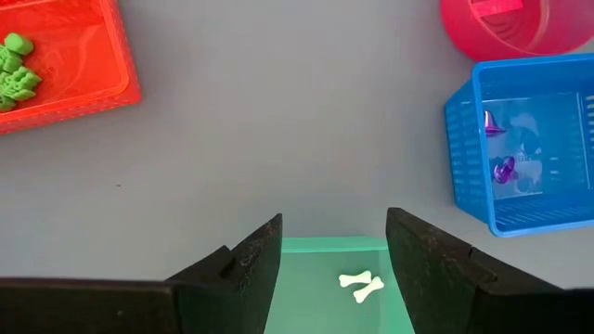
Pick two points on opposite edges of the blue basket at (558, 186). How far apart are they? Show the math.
True span ≈ 11.2 cm
Edges: (516, 60), (531, 233)
Apparent span = √((531 - 516)² + (233 - 60)²) = 174 px
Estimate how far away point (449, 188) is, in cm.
24.9
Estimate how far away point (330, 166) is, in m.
0.239
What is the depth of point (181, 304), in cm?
3.7
